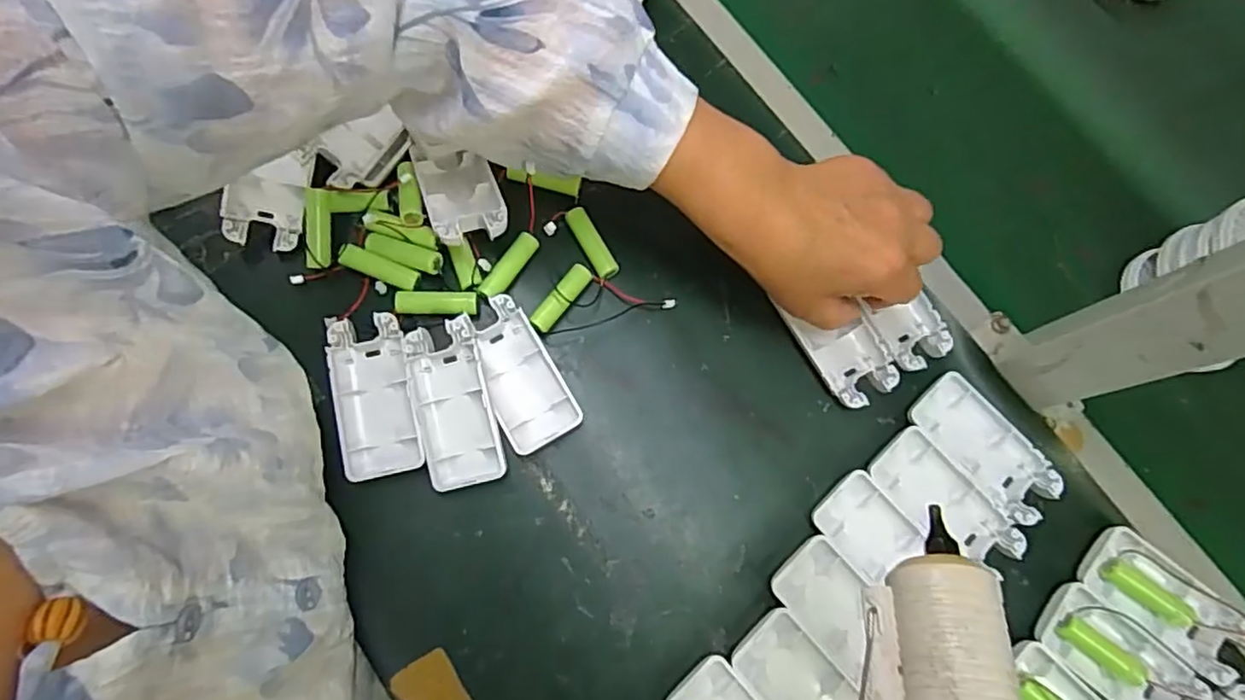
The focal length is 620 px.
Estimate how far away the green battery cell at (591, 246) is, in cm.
41.5
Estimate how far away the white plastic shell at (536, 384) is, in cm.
38.5
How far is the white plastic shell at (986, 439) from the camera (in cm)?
39.1
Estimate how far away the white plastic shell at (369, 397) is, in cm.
37.7
